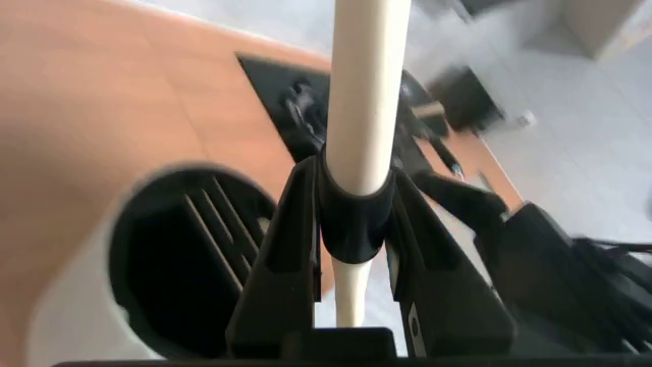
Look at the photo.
Q: What's the depth of the surface at [160, 119] in this frame?
A. 491 mm
B. 1051 mm
A: A
Q: closest to cam between the surface at [39, 196] and the surface at [245, 256]?
A. the surface at [245, 256]
B. the surface at [39, 196]
A: A
Q: Which is nearest the camera out of the surface at [436, 48] and the surface at [471, 98]?
A. the surface at [436, 48]
B. the surface at [471, 98]
A: A
Q: The surface at [119, 175] is how far from the camera?
A. 750 mm
B. 115 mm
C. 214 mm
D. 401 mm
A: D
